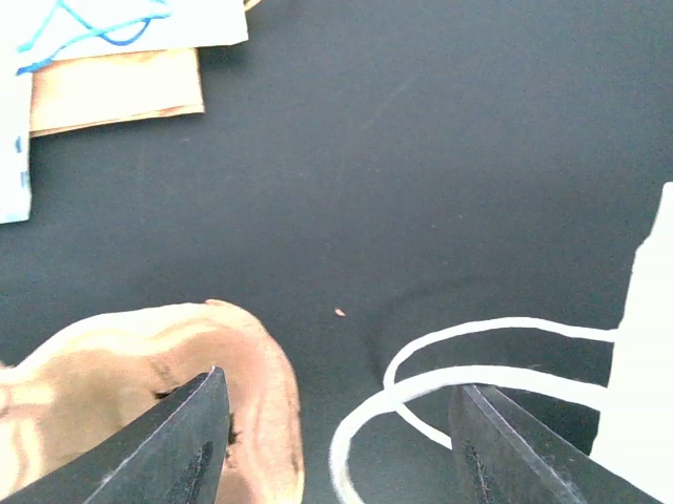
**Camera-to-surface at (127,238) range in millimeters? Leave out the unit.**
239

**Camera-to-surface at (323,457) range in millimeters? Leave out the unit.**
199

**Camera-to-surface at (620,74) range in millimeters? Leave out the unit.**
312

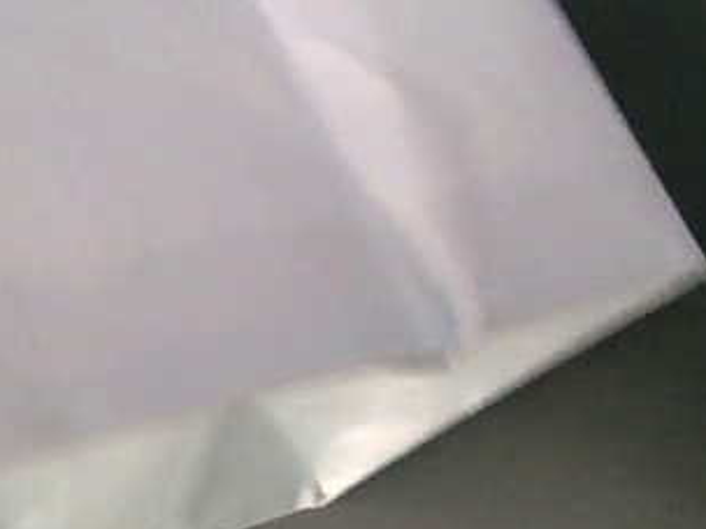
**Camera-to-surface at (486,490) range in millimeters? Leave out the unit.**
198

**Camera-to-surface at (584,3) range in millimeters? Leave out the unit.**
210

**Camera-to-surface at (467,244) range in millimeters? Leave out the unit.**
120

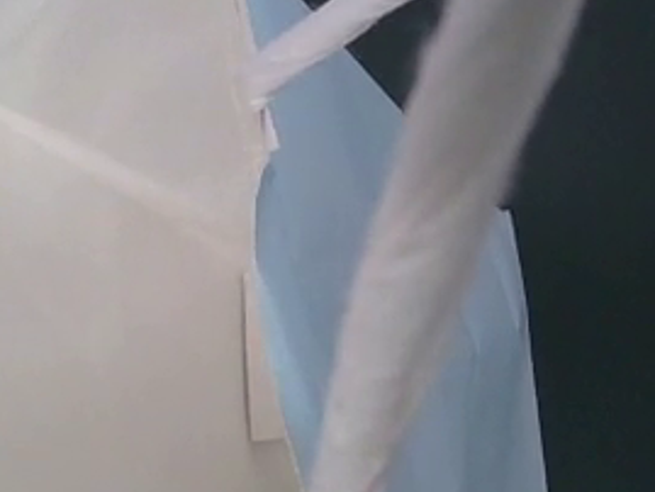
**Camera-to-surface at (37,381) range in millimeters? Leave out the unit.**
254

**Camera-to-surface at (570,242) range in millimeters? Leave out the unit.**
414

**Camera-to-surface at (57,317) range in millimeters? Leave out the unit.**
254

